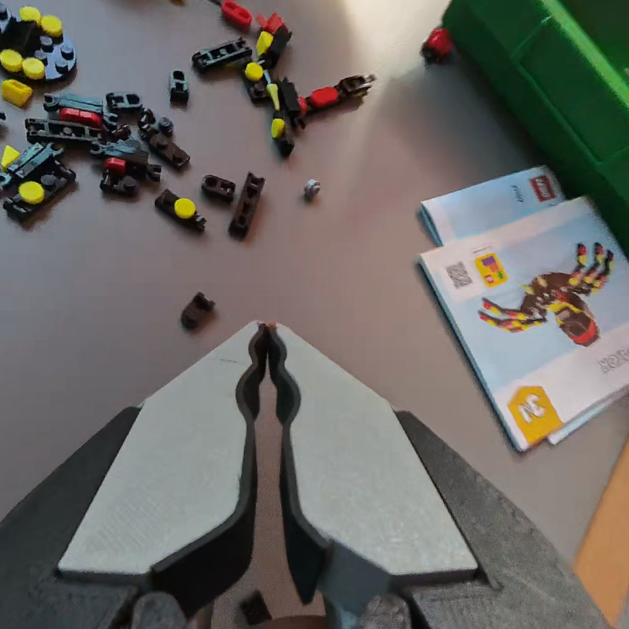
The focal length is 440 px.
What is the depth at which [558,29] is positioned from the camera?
0.820 ft

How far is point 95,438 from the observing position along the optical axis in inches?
3.20

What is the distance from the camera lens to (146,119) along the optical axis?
0.19 metres

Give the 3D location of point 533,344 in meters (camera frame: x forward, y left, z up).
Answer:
(0.232, -0.107, -0.018)

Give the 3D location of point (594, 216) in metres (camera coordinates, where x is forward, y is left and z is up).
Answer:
(0.275, -0.154, 0.051)

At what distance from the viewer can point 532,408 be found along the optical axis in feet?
0.71

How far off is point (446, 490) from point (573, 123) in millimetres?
253

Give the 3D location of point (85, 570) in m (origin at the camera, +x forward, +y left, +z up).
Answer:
(0.057, 0.033, -0.037)

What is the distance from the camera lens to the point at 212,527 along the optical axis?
6.5cm

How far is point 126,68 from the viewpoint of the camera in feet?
0.67

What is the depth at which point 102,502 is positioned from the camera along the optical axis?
67 mm

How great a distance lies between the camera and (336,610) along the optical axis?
0.475 feet

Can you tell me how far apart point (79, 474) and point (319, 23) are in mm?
267

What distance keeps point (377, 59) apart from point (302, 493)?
10.32 inches

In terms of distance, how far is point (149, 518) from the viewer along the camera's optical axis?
6.5 centimetres
